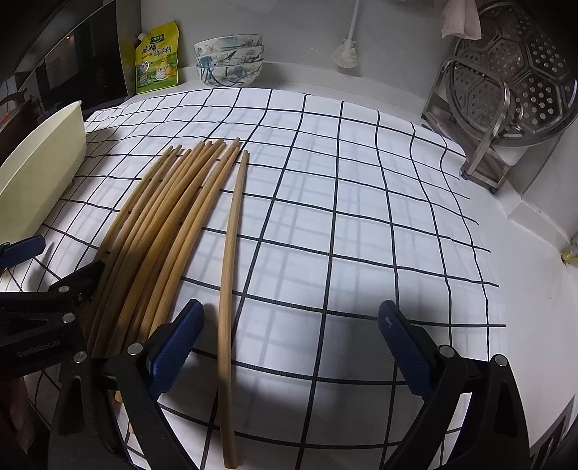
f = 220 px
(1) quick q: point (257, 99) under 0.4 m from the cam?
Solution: yep
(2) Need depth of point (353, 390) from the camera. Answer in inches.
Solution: 3.8 in
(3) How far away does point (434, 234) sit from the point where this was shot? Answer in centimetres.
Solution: 16.1 cm
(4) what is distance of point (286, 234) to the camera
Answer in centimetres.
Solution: 14.9 cm
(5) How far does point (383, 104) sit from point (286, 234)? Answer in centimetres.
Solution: 38.3 cm
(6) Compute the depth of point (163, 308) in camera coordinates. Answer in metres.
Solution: 0.107 m
